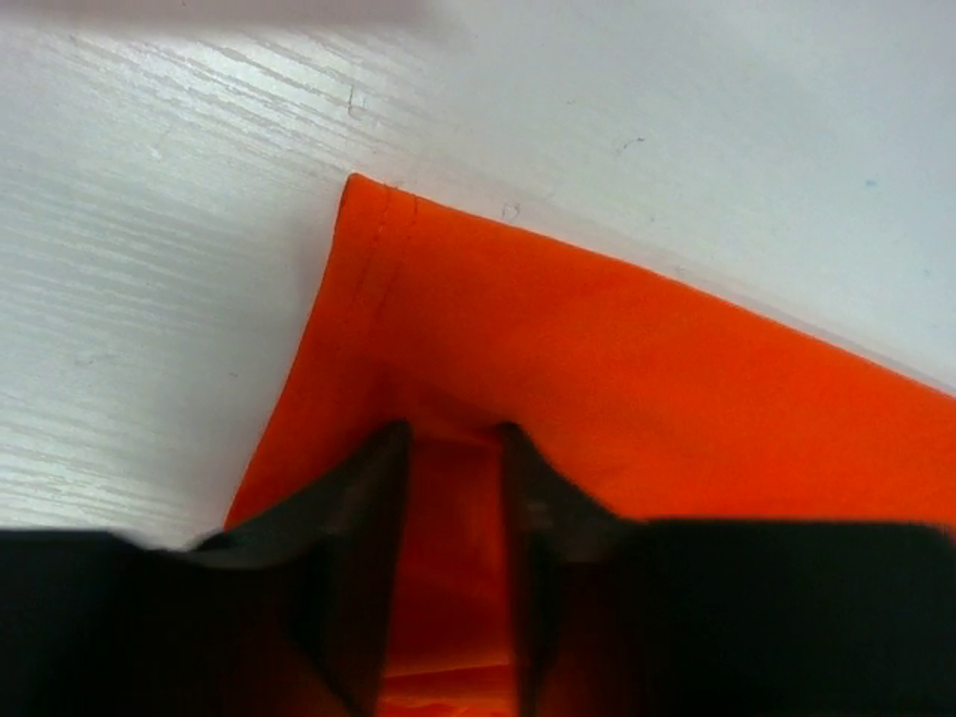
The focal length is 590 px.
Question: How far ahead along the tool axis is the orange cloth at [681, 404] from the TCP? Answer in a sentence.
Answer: For the fingertips to be even with the orange cloth at [681, 404], the arm must advance 1.9 cm.

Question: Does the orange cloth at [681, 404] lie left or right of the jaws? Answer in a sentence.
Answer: Relative to the end effector, the orange cloth at [681, 404] falls on the right.

